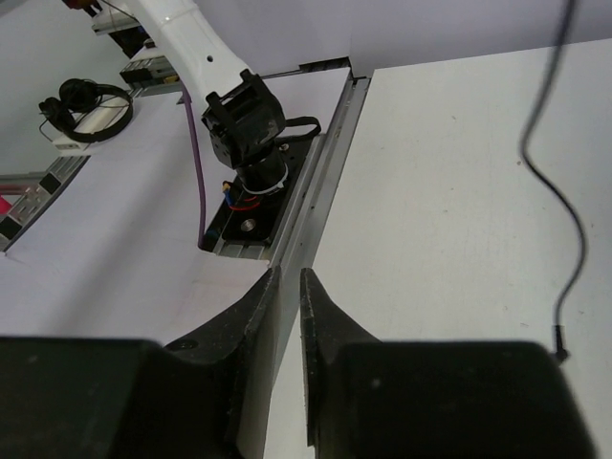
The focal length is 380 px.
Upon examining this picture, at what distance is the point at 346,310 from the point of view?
36.6cm

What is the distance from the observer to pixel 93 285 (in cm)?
50.3

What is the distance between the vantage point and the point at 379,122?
542mm

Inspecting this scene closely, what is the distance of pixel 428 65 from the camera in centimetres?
60.1

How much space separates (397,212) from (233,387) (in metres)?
0.385

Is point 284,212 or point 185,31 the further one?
point 284,212

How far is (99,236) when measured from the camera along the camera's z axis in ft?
1.872

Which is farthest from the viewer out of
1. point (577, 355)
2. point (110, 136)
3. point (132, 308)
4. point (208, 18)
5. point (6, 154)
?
point (6, 154)

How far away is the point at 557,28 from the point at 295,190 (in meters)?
0.461

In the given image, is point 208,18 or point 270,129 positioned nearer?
point 270,129

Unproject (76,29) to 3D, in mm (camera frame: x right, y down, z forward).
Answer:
(-1378, -1233, 2215)

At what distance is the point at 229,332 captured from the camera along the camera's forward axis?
0.083m

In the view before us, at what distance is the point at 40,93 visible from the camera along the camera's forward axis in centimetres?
204.1

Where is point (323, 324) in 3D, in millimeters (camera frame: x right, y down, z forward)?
(4, 21, 88)

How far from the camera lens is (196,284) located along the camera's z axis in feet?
1.465

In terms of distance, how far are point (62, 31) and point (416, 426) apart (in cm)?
282.2
